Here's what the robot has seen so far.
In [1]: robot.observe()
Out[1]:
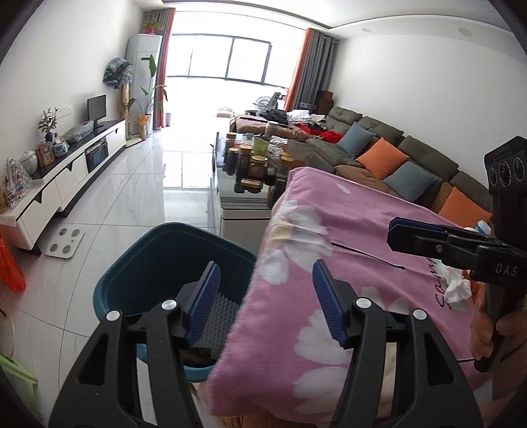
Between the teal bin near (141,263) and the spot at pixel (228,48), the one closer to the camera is the teal bin near (141,263).
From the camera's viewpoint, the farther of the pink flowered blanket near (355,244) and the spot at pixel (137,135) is the spot at pixel (137,135).
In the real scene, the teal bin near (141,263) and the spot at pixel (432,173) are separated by one hundred ninety-nine centimetres, point to point.
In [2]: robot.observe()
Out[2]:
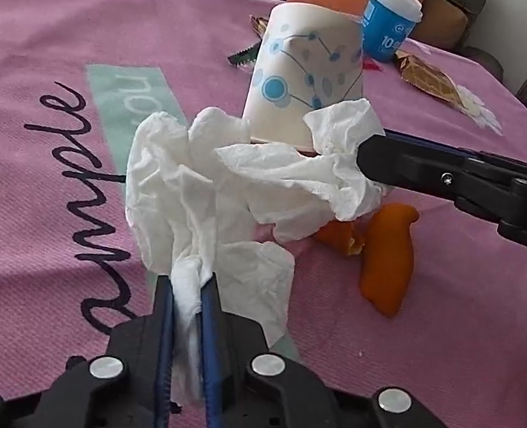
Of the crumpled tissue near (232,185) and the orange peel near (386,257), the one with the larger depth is the orange peel.
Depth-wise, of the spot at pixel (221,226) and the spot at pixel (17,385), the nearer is the spot at pixel (17,385).
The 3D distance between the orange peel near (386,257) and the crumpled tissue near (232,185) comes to eight centimetres.
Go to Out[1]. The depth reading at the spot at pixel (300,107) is three hundred twenty-three centimetres.
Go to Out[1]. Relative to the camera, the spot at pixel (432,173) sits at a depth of one hundred thirty centimetres.
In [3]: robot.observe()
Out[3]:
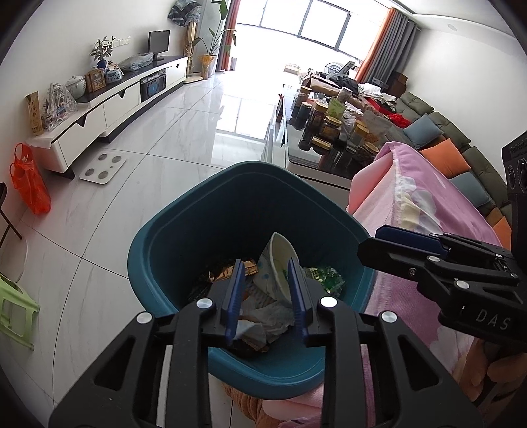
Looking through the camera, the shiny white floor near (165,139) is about one hundred thirty centimetres away.
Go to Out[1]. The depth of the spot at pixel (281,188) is one hundred seven centimetres.
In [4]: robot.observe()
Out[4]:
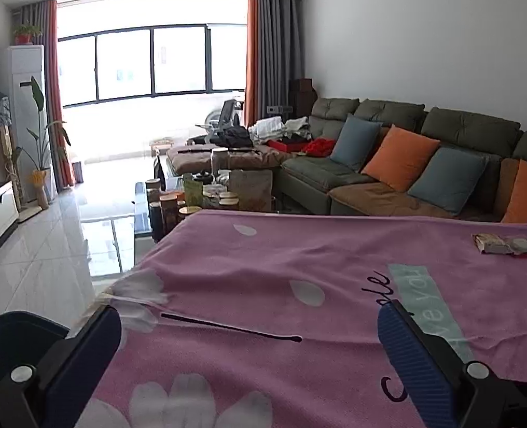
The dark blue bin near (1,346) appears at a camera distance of twenty-eight centimetres.
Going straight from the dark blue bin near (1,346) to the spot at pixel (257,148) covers two hundred sixty-six centimetres.
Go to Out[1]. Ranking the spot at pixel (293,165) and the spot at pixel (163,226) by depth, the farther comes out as the spot at pixel (293,165).
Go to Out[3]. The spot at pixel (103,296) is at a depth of fifty-seven centimetres.
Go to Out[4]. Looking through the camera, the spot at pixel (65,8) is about two hundred eighty-four centimetres away.
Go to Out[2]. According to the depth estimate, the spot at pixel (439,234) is twenty-four centimetres from the camera.
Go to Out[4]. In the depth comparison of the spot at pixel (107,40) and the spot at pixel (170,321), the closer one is the spot at pixel (170,321).
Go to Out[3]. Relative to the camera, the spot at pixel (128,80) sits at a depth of one hundred five centimetres.
